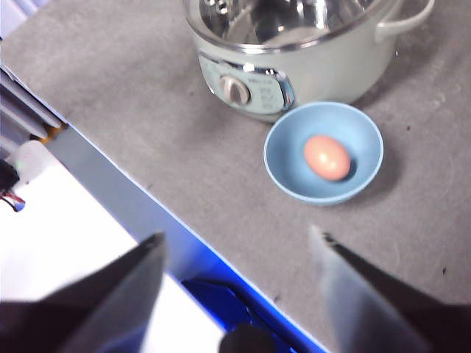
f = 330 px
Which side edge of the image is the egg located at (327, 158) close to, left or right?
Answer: Right.
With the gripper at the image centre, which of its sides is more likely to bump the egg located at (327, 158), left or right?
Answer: Right.
